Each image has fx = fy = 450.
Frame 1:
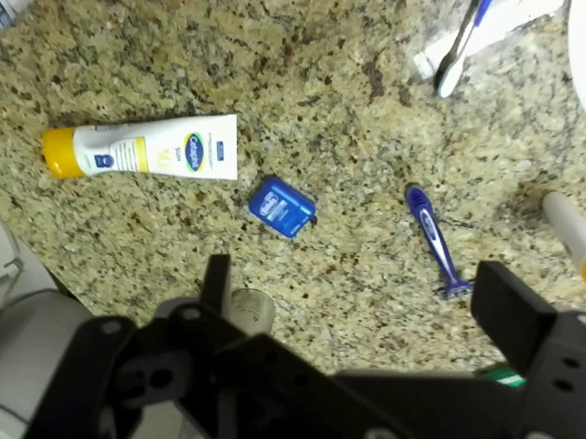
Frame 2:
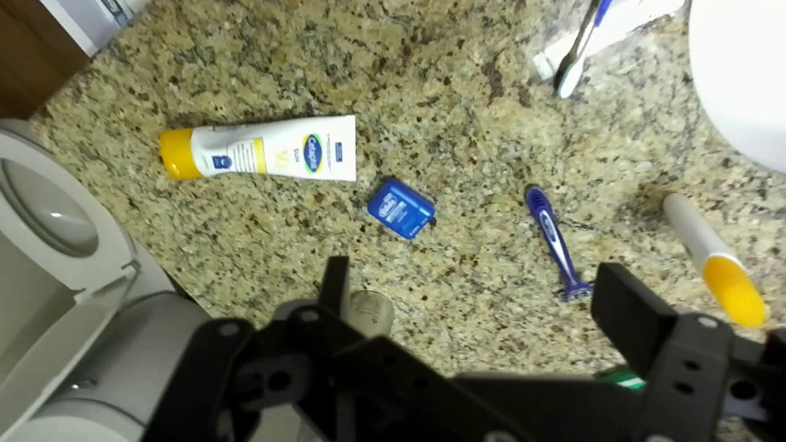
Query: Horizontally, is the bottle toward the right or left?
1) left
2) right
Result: 2
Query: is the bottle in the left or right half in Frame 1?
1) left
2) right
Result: 2
